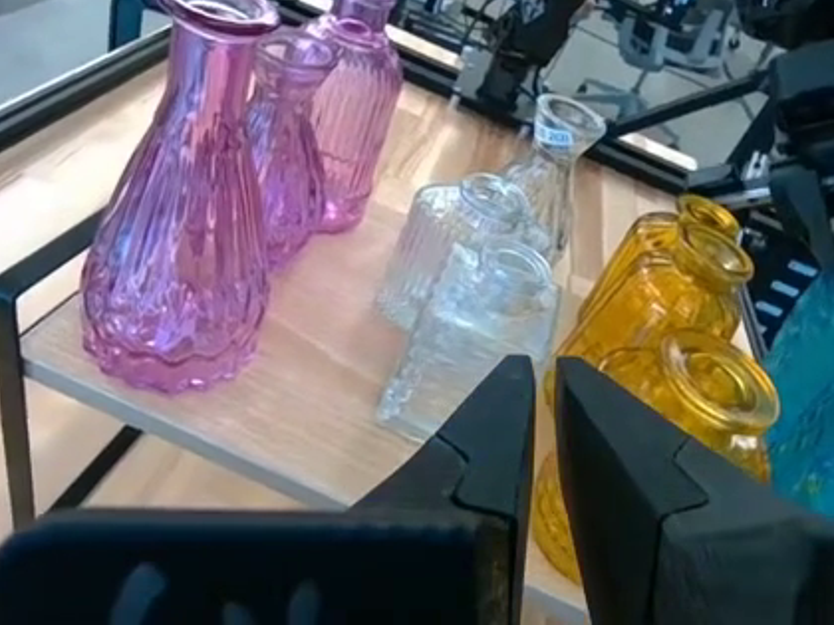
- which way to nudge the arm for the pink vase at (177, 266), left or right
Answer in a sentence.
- The pink vase at (177, 266) is positioned to the gripper's left.
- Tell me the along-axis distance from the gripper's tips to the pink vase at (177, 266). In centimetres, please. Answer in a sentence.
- Along the gripper's pointing direction, the pink vase at (177, 266) lies ahead of the fingertips by 11.6 cm.
